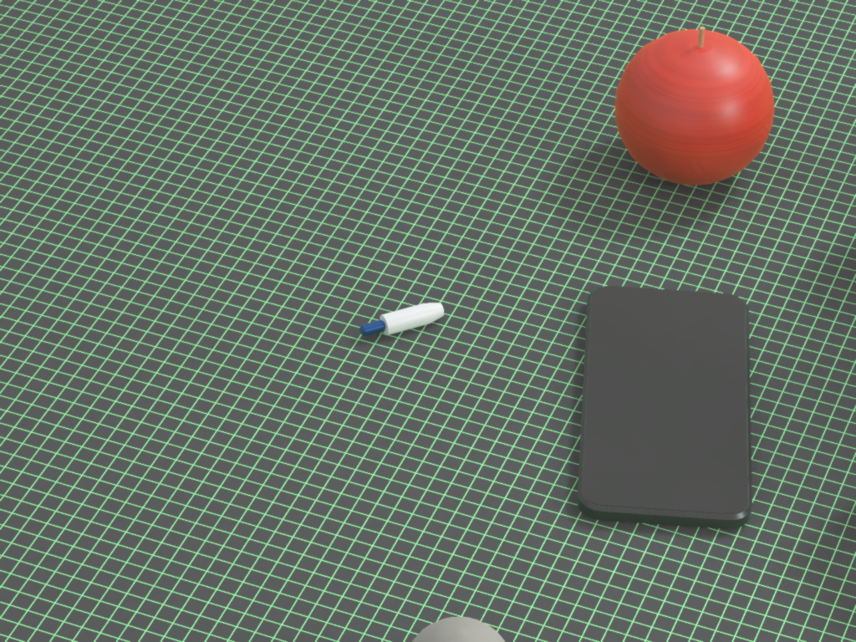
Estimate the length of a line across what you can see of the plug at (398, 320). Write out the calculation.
True size ≈ 3.9 cm
Opposite edges: (360, 331), (442, 309)
Apparent size = sqrt((442 - 360)^2 + (331 - 309)^2) = 85 px
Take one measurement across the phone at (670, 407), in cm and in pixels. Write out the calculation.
True size ≈ 7.2 cm
Opposite edges: (581, 403), (750, 411)
Apparent size = sqrt((750 - 581)^2 + (411 - 403)^2) = 169 px
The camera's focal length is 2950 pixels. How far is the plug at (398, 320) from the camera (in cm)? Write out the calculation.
Depth = focal length * true size / apparent size = 2950 * 3.9 / 85 = 135.4 cm
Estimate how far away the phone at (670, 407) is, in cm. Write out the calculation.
Depth = focal length * true size / apparent size = 2950 * 7.2 / 169 = 125.7 cm
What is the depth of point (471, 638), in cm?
111.0
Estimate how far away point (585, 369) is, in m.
1.288
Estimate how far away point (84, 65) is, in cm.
147.1
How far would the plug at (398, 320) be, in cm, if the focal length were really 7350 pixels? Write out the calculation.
Depth = focal length * true size / apparent size = 7350 * 3.9 / 85 = 337.2 cm
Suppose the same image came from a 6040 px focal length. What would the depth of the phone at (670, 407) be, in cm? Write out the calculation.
Depth = focal length * true size / apparent size = 6040 * 7.2 / 169 = 257.3 cm
